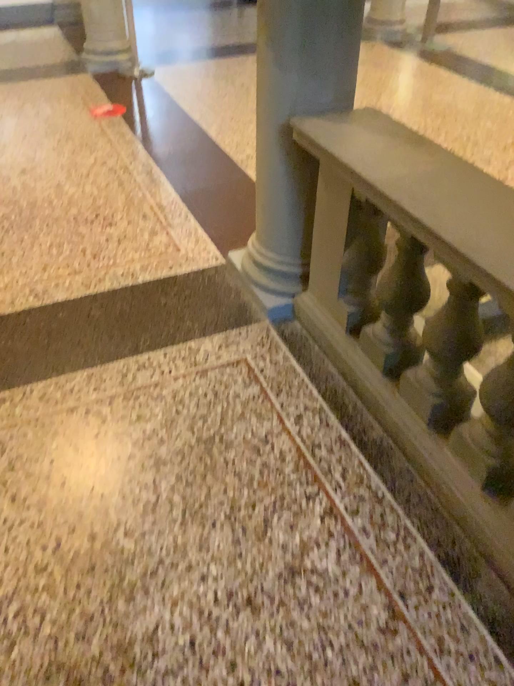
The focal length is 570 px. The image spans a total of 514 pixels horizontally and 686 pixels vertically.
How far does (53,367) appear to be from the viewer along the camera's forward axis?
2.37 m

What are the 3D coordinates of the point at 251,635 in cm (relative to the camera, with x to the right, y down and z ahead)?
(-1, 82, 156)

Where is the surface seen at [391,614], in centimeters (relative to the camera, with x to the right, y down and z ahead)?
(38, 78, 161)

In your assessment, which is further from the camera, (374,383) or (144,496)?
(374,383)

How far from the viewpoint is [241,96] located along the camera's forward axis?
15.9 ft

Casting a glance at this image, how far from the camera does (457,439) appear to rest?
5.79 ft

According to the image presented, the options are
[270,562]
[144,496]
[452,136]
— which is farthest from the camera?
[452,136]

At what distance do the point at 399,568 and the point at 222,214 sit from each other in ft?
7.55

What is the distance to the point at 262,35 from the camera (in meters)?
2.15

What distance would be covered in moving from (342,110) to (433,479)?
1.38m

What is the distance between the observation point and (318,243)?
2221 mm

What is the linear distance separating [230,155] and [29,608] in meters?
3.15

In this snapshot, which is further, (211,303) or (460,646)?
(211,303)

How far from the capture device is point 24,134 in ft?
14.8

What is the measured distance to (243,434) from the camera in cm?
210

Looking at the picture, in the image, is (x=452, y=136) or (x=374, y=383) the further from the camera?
(x=452, y=136)

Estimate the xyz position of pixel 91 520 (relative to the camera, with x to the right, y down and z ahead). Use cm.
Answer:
(-53, 59, 183)

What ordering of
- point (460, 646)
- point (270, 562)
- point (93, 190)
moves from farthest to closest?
point (93, 190)
point (270, 562)
point (460, 646)

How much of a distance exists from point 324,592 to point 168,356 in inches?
45.4

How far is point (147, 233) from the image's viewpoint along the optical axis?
3.22 m

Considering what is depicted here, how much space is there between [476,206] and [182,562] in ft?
4.39

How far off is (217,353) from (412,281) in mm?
880

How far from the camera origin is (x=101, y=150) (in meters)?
4.27
